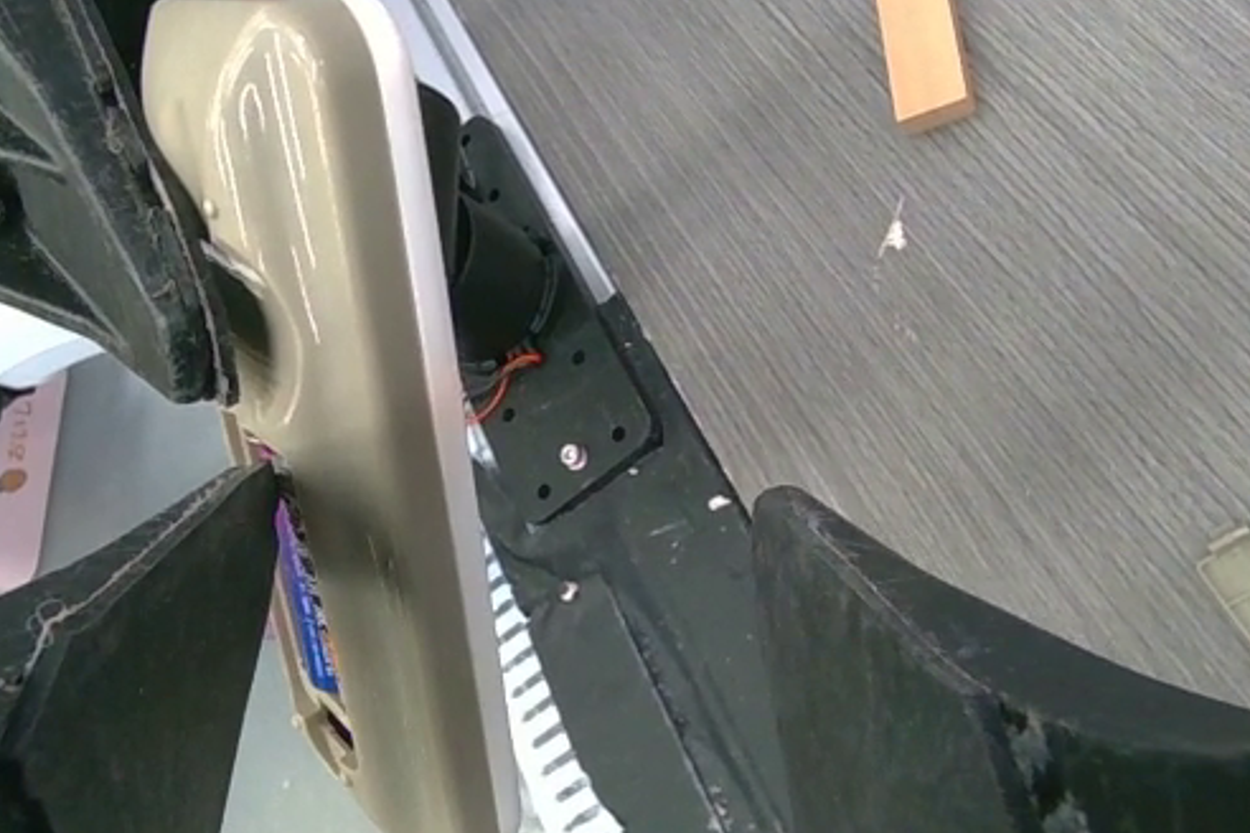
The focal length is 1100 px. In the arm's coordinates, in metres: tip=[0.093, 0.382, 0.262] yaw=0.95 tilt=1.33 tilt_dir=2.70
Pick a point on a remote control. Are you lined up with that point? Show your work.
Remote control: pixel (341, 326)
Going straight down, the gripper lands at: (509, 500)
Gap right in the image ≈ 0.000 m
Gap up in the image ≈ 0.014 m
Image right, in the arm's axes = (cos(yaw), sin(yaw)) = (cos(0.95), sin(0.95)) = (0.582, 0.813)
Image up, in the arm's axes = (-sin(yaw), cos(yaw)) = (-0.813, 0.582)
Move = gap right * image right + gap up * image up = 0.000 * (0.582, 0.813) + 0.014 * (-0.813, 0.582) = (-0.011, 0.008) m
New position = tip + move = (0.093, 0.382) + (-0.011, 0.008) = (0.082, 0.390) m
Length of the move = sqrt((-0.011)^2 + 0.008^2) = 0.014 m
Lined up (within 0.02 m)? 0.014 < 0.02, so yes
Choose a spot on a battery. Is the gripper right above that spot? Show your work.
Battery: pixel (298, 587)
Going straight down, the gripper lands at: (509, 500)
Gap right in the image ≈ -0.036 m
Gap up in the image ≈ -0.008 m
Image right, in the arm's axes = (cos(yaw), sin(yaw)) = (cos(0.95), sin(0.95)) = (0.582, 0.813)
Image up, in the arm's axes = (-sin(yaw), cos(yaw)) = (-0.813, 0.582)
Move = gap right * image right + gap up * image up = -0.036 * (0.582, 0.813) + (-0.008) * (-0.813, 0.582) = (-0.014, -0.034) m
New position = tip + move = (0.093, 0.382) + (-0.014, -0.034) = (0.079, 0.348) m
Length of the move = sqrt((-0.014)^2 + (-0.034)^2) = 0.037 m
Lined up (within 0.02 m)? 0.037 >= 0.02, so no
